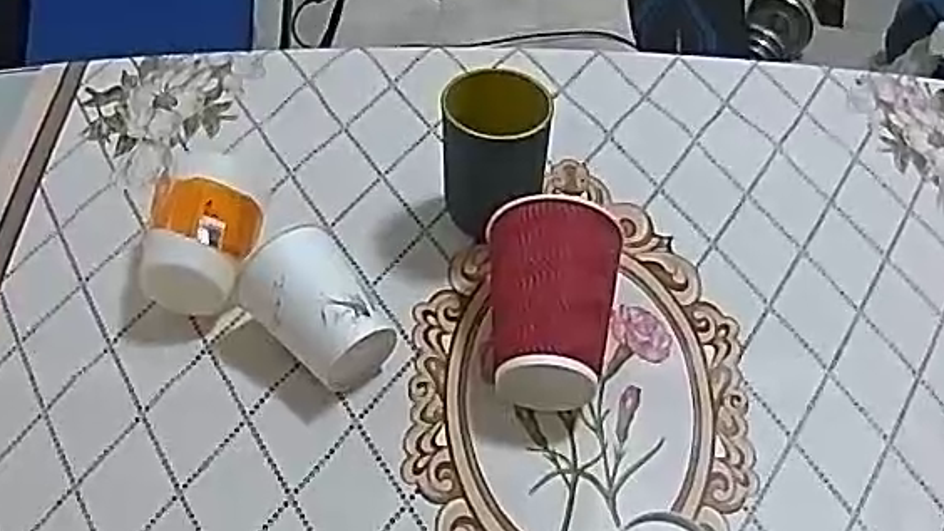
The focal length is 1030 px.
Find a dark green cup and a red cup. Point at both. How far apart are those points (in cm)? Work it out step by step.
Dark green cup: at (494, 149), depth ~ 63.8 cm
Red cup: at (549, 300), depth ~ 60.6 cm
Difference in the image plane ~ 10.5 cm
Depth difference = 63.8 - 60.6 = 3.2 cm
Distance = sqrt(difference in the image plane**2 + depth difference**2) = sqrt(10.5**2 + 3.2**2) = 11.0 cm
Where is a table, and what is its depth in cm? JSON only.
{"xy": [901, 456], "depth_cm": 61.9}
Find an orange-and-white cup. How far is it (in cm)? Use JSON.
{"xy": [201, 238], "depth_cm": 64.7}
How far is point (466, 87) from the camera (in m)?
0.660
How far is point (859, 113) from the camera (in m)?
0.801
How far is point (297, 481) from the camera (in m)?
0.624
